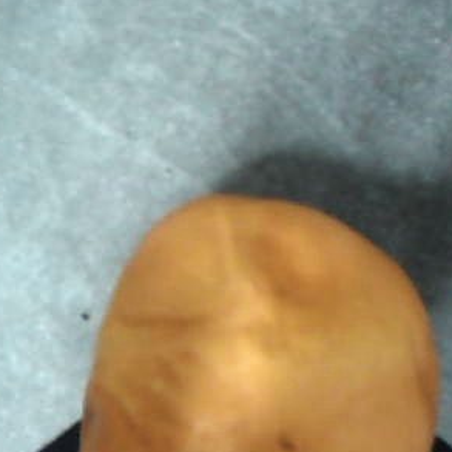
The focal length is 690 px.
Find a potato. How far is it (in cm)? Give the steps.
Location: (256, 358)
Opposite edges: (86, 407), (432, 445)
Size in the image = √((432 - 86)² + (445 - 407)²) = 348 px
Physical size ≈ 4.5 cm
Depth = focal length · physical size / size in the image = 690 · 4.5 / 348 = 8.9 cm
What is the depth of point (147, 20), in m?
0.116
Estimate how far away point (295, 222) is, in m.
0.094
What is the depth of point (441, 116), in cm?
11.2
